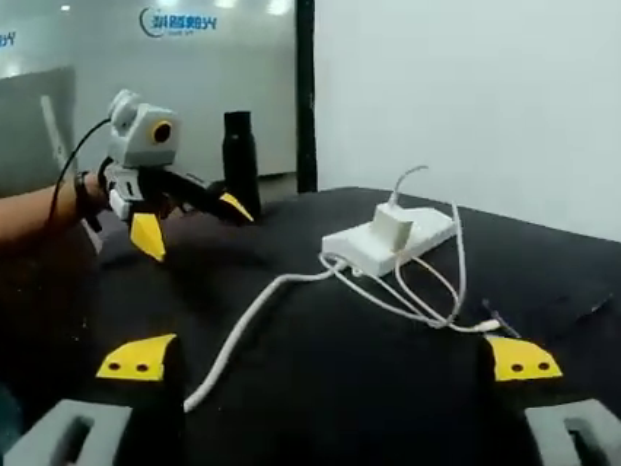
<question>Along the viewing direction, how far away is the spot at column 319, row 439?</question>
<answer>~0.163 m</answer>
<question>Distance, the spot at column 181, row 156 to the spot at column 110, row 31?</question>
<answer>~0.455 m</answer>
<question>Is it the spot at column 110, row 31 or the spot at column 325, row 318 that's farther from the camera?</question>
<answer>The spot at column 110, row 31</answer>
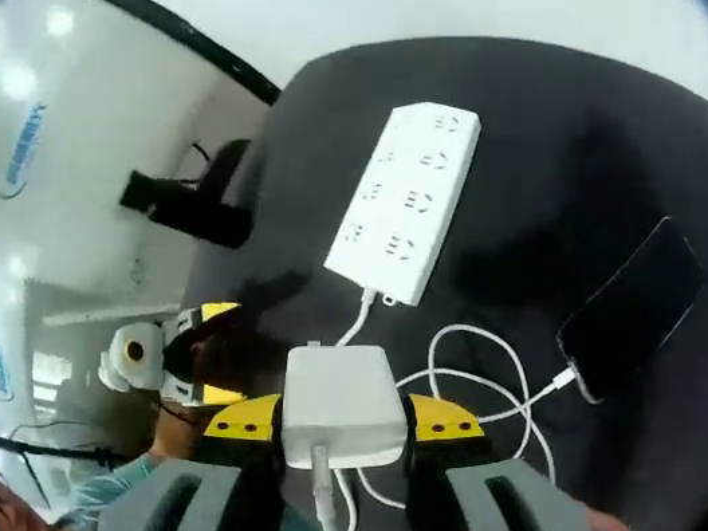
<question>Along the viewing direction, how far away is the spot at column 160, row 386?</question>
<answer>~0.253 m</answer>
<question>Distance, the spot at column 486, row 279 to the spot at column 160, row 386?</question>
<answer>~0.367 m</answer>
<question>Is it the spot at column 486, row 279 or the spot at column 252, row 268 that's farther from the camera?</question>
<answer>The spot at column 252, row 268</answer>
